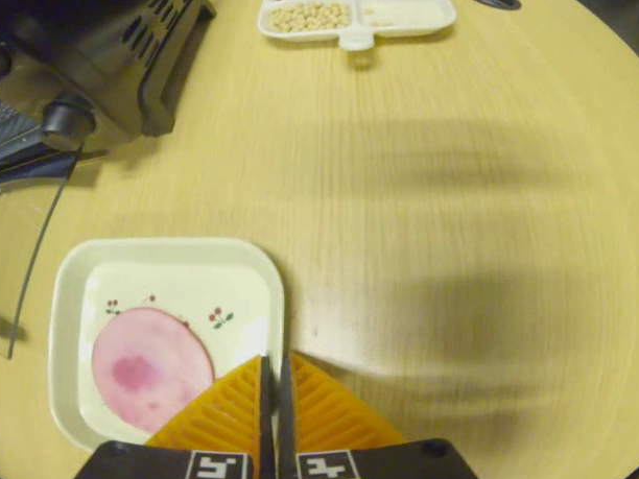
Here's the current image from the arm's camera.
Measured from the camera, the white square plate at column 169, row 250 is 6.7 inches away.
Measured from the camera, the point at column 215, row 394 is 4.2 inches away.
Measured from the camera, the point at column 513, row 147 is 6.4 inches away.
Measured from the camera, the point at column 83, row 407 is 6.0 inches away.
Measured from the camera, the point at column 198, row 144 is 8.0 inches away.
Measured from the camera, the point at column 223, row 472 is 2.3 inches away.
